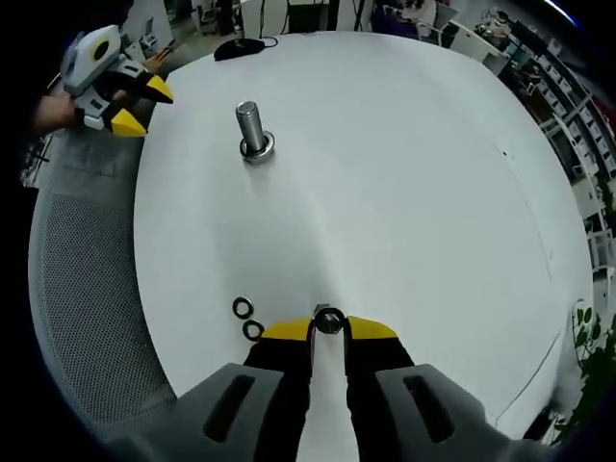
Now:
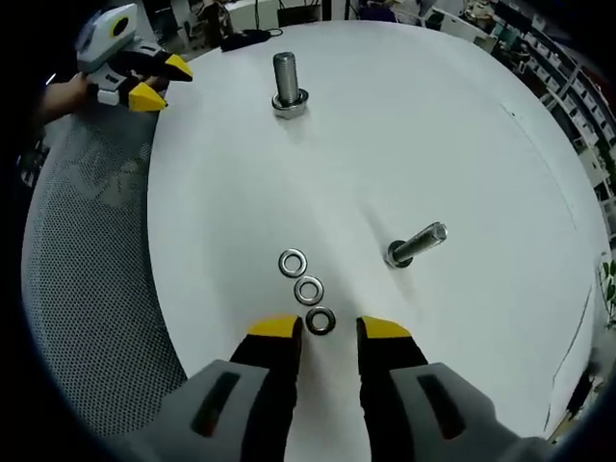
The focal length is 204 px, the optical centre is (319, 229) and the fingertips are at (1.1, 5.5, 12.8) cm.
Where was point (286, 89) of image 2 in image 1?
[251, 138]
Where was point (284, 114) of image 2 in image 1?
[250, 160]
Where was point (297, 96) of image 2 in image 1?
[262, 145]
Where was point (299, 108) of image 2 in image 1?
[265, 155]
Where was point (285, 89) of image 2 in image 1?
[250, 137]
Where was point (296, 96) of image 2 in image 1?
[261, 145]
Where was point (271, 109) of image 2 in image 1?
[240, 152]
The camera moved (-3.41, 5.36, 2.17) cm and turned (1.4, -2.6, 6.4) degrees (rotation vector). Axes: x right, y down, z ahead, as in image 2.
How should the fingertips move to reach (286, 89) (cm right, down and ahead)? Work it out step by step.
In image 1: (251, 138)
Lens distortion: too large to triangulate
Estimated depth ≈ 15.1 cm
Right of the camera ≈ -3.0 cm
Down from the camera ≈ -12.6 cm
Offset = (right, down, depth) − fingertips = (-3.0, -12.6, 15.1) − (1.1, 5.5, 12.8) = (-4.1, -18.1, 2.3) cm
Would closing now pinch that exact spot? no
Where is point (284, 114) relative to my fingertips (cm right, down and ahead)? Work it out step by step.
In image 1: (250, 160)
Lens distortion: too large to triangulate
Estimated depth ≈ 17.2 cm
Right of the camera ≈ -3.4 cm
Down from the camera ≈ -11.2 cm
Offset = (right, down, depth) − fingertips = (-3.4, -11.2, 17.2) − (1.1, 5.5, 12.8) = (-4.5, -16.7, 4.4) cm
Would closing now pinch that exact spot? no
